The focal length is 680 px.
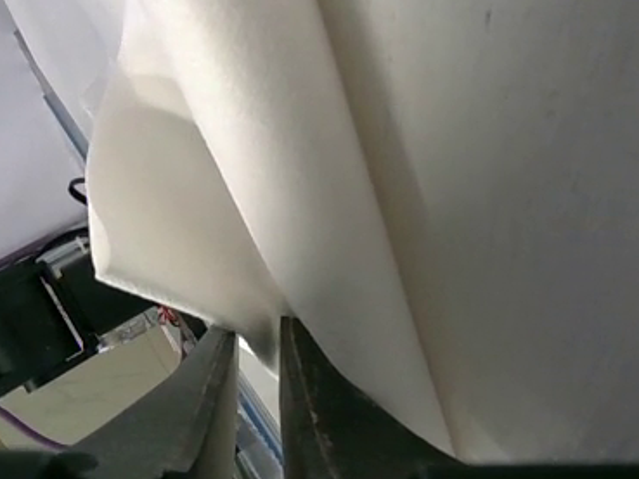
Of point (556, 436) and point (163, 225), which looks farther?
point (163, 225)

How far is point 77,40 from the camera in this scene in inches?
12.18

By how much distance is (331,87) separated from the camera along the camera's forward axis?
9.6 cm

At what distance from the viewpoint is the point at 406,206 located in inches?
3.97

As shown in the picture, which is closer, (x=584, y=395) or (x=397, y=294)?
(x=584, y=395)

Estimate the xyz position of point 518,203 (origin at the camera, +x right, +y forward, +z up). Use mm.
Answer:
(22, 76, 4)

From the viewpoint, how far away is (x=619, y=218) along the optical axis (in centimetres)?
6.4

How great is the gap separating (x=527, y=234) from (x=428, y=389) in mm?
55

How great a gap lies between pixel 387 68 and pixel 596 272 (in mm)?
35

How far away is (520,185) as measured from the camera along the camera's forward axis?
0.242ft

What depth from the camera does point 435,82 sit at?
78 mm

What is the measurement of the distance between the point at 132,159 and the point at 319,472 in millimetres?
88

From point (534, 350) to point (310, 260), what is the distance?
0.04 meters

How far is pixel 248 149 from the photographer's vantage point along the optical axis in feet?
0.33

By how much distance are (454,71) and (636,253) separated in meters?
0.03

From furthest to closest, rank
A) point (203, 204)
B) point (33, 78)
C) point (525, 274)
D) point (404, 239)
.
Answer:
point (33, 78) → point (203, 204) → point (404, 239) → point (525, 274)

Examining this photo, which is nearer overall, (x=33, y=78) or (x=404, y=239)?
(x=404, y=239)

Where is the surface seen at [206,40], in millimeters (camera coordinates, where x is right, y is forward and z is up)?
(-16, 93, 28)

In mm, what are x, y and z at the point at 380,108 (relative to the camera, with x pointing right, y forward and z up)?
(8, 92, 18)

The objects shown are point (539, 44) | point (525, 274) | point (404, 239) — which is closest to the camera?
point (539, 44)

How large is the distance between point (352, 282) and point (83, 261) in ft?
1.37

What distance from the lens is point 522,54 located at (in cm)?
6.3

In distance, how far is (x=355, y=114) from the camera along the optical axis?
0.10m
